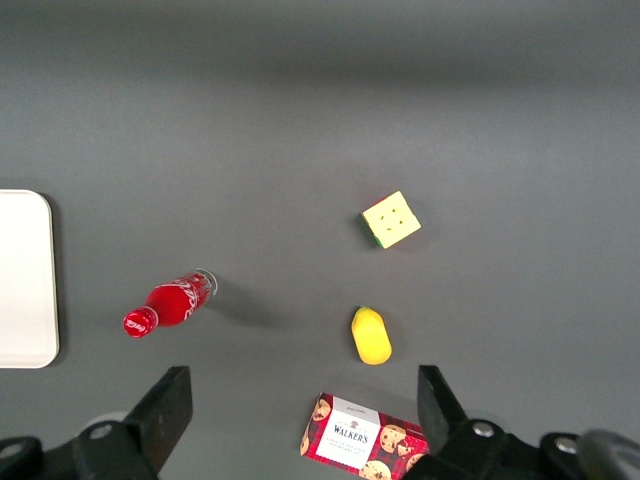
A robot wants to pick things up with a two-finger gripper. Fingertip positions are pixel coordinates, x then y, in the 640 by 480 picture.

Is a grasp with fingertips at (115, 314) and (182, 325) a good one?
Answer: Yes

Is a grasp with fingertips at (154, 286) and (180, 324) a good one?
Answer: No

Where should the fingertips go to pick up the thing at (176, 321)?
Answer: [[142, 293], [168, 332]]

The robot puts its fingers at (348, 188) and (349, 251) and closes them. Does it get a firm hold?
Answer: No

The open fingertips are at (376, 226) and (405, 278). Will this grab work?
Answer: No

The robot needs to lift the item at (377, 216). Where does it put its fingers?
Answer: [[363, 234], [411, 205]]

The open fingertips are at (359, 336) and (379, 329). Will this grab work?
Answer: No

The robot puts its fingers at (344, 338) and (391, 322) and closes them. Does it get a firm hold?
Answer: Yes

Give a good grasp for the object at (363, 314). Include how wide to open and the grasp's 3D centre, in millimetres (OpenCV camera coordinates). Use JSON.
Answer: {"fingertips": [[347, 340], [390, 326]], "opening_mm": 65, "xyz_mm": [65, 135, 561]}

